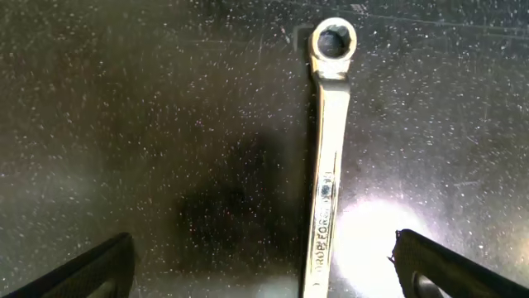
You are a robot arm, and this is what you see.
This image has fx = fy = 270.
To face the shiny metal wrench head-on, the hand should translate 3 centimeters right and 7 centimeters up.
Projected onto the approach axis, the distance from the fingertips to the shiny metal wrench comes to 8 centimeters.
